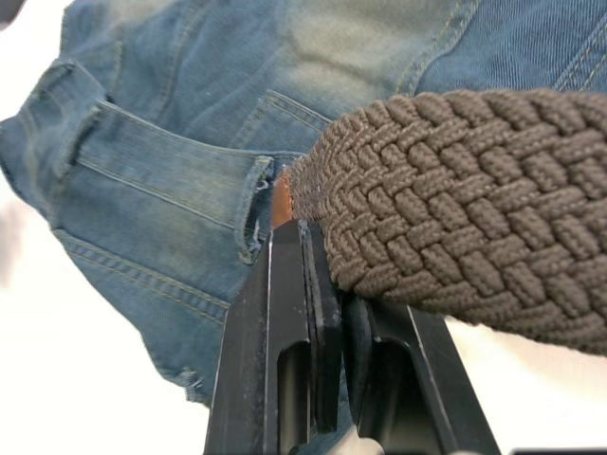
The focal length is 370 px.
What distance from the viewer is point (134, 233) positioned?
238 millimetres

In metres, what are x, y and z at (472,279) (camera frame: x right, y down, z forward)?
(0.026, 0.008, 0.056)

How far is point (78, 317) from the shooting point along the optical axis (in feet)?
0.810

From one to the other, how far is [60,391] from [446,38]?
0.984 ft

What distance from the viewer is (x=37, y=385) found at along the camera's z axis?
239 mm

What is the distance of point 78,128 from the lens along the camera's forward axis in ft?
0.956

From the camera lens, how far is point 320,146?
0.265 ft

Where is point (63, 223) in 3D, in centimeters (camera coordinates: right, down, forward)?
(-17.5, -0.1, 27.1)

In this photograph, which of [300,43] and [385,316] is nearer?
[385,316]

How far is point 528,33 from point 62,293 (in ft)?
1.049

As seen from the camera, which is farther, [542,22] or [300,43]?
[300,43]

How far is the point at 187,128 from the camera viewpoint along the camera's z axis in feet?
0.827

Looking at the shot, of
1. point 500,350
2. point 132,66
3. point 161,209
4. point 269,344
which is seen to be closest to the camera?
point 269,344

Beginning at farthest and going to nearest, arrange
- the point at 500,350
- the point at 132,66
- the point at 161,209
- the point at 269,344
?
the point at 132,66
the point at 161,209
the point at 500,350
the point at 269,344

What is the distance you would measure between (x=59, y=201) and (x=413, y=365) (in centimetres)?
29.9

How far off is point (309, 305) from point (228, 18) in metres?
0.273

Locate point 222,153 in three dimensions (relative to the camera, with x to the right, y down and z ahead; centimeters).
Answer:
(-4.8, -4.3, 22.7)

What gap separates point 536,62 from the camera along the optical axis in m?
0.162

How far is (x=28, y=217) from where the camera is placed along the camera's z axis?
32.4 centimetres

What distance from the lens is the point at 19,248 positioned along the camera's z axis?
313 mm

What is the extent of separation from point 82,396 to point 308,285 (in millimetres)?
219

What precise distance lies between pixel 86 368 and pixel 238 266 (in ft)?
0.393

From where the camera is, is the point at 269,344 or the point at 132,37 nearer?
the point at 269,344
